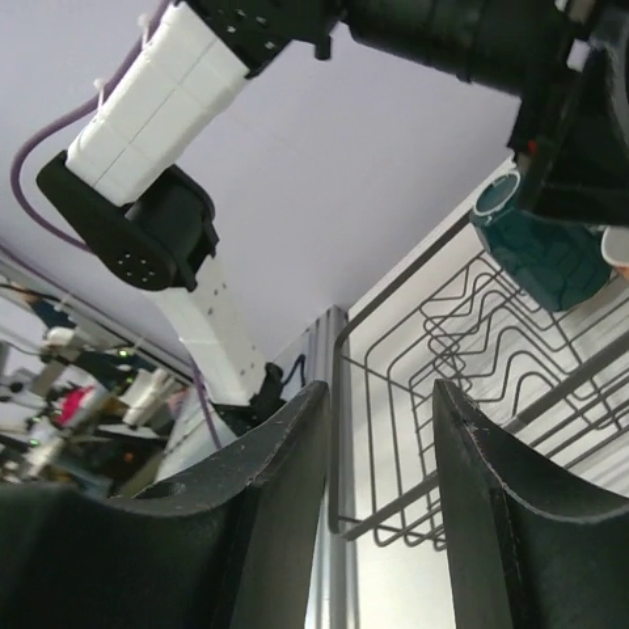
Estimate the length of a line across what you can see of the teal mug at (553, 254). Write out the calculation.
Actual span ≈ 12.5 cm
Opposite edges: (486, 188), (593, 294)
Apparent span = √((593 - 486)² + (294 - 188)²) = 151 px
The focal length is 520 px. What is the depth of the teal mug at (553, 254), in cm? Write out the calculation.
Depth = focal length · actual span / apparent span = 520 · 12.5 / 151 = 43.0 cm
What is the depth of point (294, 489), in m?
0.09
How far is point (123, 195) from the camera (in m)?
0.39
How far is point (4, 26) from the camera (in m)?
0.68
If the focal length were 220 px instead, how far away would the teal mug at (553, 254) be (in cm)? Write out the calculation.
Depth = focal length · actual span / apparent span = 220 · 12.5 / 151 = 18.2 cm
